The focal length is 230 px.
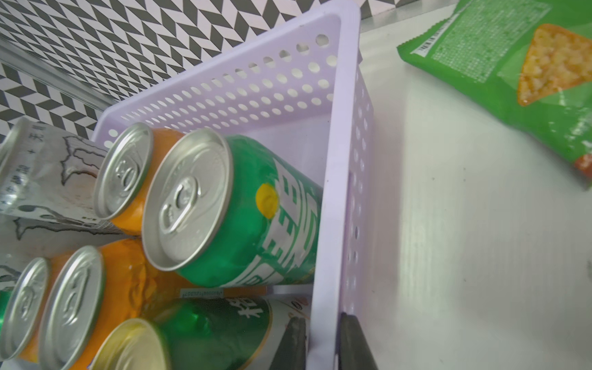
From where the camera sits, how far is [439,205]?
0.147 meters

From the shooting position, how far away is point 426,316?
13.3 cm

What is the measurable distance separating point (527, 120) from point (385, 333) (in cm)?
14.8

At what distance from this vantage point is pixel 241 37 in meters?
0.296

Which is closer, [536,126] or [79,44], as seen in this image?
[536,126]

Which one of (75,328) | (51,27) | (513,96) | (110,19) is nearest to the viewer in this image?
(75,328)

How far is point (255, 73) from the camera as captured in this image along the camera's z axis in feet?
0.651

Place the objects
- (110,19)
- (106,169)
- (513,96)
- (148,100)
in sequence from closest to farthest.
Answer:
(513,96)
(106,169)
(148,100)
(110,19)

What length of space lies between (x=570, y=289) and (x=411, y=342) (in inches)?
3.36

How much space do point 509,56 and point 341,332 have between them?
0.175 m

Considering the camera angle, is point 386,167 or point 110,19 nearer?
point 386,167

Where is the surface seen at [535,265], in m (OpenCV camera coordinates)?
(0.132, 0.041, 0.116)

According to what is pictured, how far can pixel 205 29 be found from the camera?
302mm

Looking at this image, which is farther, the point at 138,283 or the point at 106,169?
the point at 106,169

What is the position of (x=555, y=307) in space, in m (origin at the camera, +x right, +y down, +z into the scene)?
(0.135, 0.059, 0.108)

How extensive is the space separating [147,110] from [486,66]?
0.312 metres

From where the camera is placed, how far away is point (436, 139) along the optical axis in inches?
6.36

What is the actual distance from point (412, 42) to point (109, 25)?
39.7 cm

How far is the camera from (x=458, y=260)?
0.134 meters

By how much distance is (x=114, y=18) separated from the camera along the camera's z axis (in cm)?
32.6

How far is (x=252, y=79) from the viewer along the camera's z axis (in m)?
0.204

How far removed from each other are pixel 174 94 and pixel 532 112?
28.2 cm

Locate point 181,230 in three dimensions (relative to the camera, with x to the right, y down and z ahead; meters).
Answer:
(-0.050, 0.019, 0.104)
